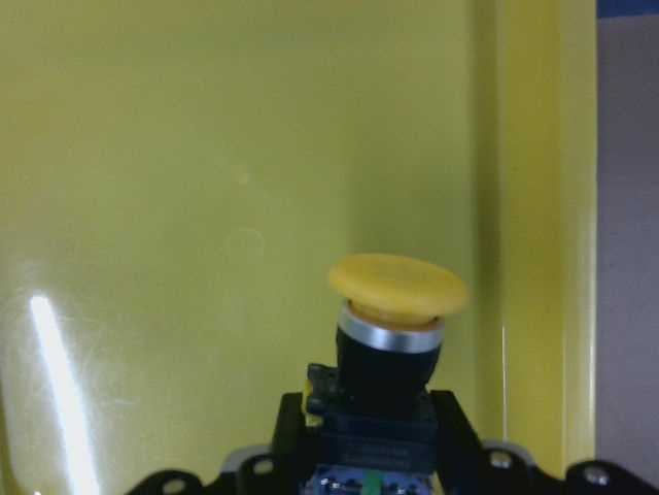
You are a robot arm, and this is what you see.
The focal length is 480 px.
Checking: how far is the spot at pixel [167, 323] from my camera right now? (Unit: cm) 19.9 cm
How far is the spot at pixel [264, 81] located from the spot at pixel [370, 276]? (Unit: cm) 9.8 cm
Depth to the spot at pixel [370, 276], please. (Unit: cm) 14.3 cm
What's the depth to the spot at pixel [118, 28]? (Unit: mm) 186 mm
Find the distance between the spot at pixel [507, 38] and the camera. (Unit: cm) 19.3 cm
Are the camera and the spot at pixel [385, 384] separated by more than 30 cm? No
